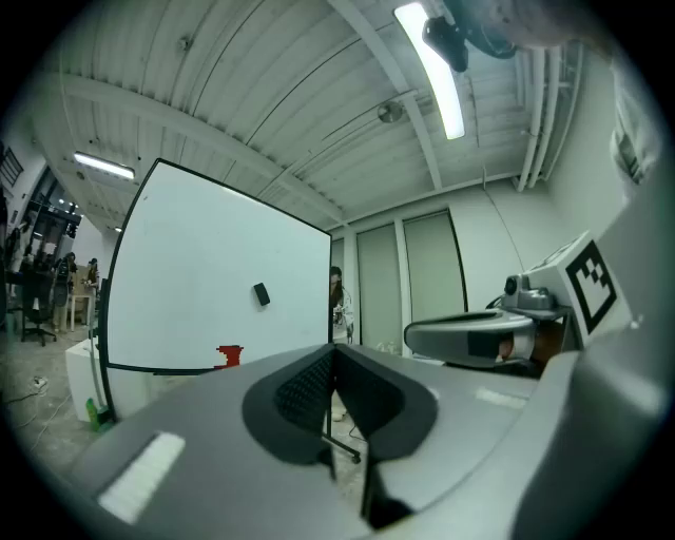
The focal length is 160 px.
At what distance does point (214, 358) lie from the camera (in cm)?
48.5

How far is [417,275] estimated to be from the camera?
195.0 centimetres

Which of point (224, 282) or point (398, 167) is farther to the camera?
point (398, 167)

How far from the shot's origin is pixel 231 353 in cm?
54.0

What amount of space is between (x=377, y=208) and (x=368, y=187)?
0.358 meters

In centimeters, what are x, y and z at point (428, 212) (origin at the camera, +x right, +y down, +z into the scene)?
(126.9, -79.1, 198.8)

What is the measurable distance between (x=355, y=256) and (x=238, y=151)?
212.9cm

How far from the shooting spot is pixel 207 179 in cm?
54.1

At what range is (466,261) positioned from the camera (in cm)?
152.6

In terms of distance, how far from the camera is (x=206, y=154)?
135.1cm

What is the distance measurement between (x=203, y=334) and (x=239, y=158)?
1794 millimetres

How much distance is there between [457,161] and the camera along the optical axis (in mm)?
1413

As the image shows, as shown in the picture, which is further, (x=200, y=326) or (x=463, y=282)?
(x=463, y=282)

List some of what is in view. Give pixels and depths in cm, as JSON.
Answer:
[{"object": "dark eraser", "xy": [262, 295], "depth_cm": 67.1}]

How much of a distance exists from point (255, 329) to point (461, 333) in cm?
75.7

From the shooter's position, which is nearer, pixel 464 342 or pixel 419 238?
pixel 464 342

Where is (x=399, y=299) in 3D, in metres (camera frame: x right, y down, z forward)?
(0.807, 0.399, 2.006)

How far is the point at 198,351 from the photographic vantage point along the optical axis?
1.461 ft
